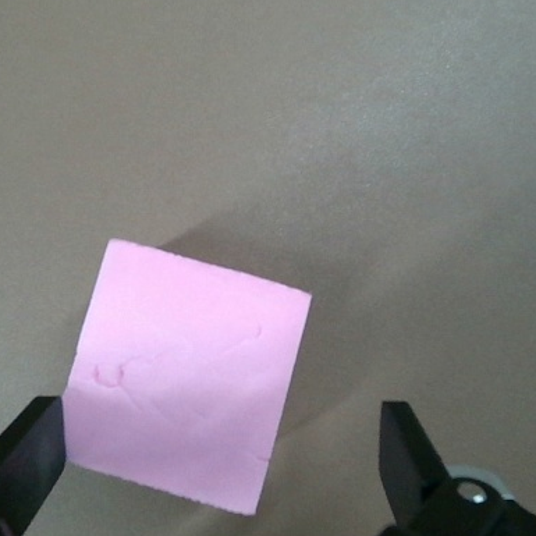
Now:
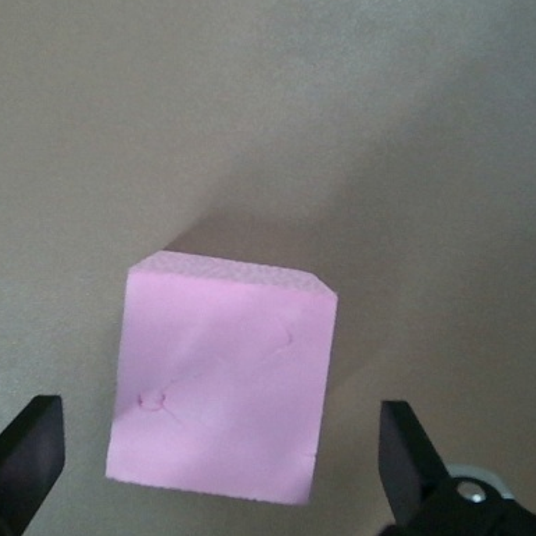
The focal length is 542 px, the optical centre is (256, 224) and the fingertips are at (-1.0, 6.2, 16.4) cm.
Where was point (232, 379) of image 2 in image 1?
[195, 364]
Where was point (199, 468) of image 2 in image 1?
[145, 457]
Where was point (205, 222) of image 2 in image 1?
[197, 233]
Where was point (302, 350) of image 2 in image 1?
[270, 344]
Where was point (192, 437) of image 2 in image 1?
[143, 421]
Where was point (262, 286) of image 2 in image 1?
[243, 275]
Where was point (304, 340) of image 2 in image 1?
[273, 333]
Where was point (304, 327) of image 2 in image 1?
[274, 320]
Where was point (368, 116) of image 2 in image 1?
[370, 172]
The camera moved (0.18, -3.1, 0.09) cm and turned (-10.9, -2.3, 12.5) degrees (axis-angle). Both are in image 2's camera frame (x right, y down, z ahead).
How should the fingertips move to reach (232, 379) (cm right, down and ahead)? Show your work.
Same point in image 1: (195, 364)
Lens distortion: small
With the camera's turn undone = (195, 364) rotated by (10.9, 2.3, -12.5) degrees = (238, 266)
Disparity in y = 266 - 379 = -113 px
Pixels from centre = 266 - 224 = 42 px
Depth = (focal length × move down - pixels from centre × move ahead) / disparity = (542 × (-3.1) - 42 × 0.09) / (-113) = (-1680.2 - 3.78) / (-113) = -1683.98 / (-113) = 14.9 cm
Right of the camera = (x - centre x) × depth / focal length = (232 - 256) × 14.9 / 542 = -0.7 cm
Down from the camera = (y - centre y) × depth / focal length = (379 - 224) × 14.9 / 542 = 4.3 cm
From the fingertips = (right, down, depth) - fingertips = (-0.7, 4.3, 14.9) - (-1.0, 6.2, 16.4) = (0.3, -1.9, -1.5) cm
Between the fingers? no
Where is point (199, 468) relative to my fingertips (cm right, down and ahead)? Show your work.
Same point in image 1: (145, 457)
Lens distortion: small
With the camera's turn undone = (145, 457) rotated by (10.9, 2.3, -12.5) degrees = (212, 357)
Disparity in y = 357 - 468 = -111 px
Pixels from centre = 357 - 224 = 133 px
Depth = (focal length × move down - pixels from centre × move ahead) / disparity = (542 × (-3.1) - 133 × 0.09) / (-111) = (-1680.2 - 11.97) / (-111) = -1692.17 / (-111) = 15.2 cm
Right of the camera = (x - centre x) × depth / focal length = (199 - 256) × 15.2 / 542 = -1.6 cm
Down from the camera = (y - centre y) × depth / focal length = (468 - 224) × 15.2 / 542 = 6.8 cm
From the fingertips = (right, down, depth) - fingertips = (-1.6, 6.8, 15.2) - (-1.0, 6.2, 16.4) = (-0.6, 0.6, -1.2) cm
Between the fingers? yes
